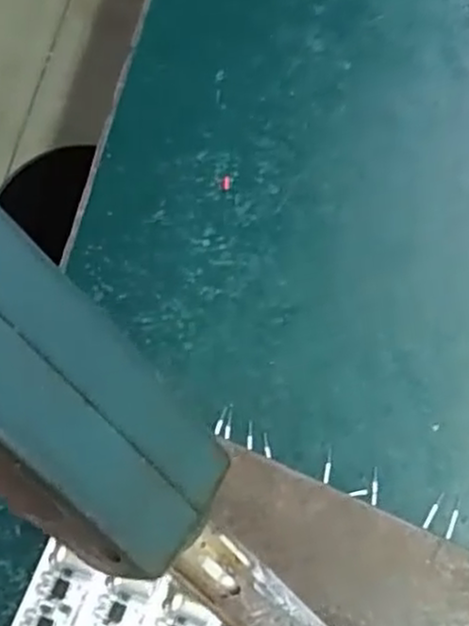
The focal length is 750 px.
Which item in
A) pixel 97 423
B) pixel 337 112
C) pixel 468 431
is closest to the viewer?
pixel 97 423

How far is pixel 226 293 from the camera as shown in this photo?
24.1 centimetres

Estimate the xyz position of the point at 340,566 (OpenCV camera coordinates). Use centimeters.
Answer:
(2.9, 6.9, 20.4)

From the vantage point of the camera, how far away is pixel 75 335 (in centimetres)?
11.7

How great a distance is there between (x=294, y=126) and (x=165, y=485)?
0.517 ft

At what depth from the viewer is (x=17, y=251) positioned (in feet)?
0.368

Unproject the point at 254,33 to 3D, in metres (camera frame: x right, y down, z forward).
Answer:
(0.007, -0.095, 0.257)

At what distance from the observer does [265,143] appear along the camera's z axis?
250 mm

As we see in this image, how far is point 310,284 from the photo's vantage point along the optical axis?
23.9cm

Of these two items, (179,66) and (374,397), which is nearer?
(374,397)

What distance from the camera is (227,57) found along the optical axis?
25.7 cm

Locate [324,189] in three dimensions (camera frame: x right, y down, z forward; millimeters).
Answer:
(29, -40, 245)

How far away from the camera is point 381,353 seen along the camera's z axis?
0.764 feet

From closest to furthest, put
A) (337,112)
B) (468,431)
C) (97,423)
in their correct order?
(97,423), (468,431), (337,112)

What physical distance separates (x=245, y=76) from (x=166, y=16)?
0.037 meters

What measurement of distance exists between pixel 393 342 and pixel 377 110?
78 millimetres

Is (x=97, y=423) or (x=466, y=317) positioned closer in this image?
(x=97, y=423)

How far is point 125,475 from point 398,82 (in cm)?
18.0

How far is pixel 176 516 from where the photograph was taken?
127 mm

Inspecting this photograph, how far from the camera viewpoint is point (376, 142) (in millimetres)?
246

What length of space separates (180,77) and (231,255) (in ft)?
0.215

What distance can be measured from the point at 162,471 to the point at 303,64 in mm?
173
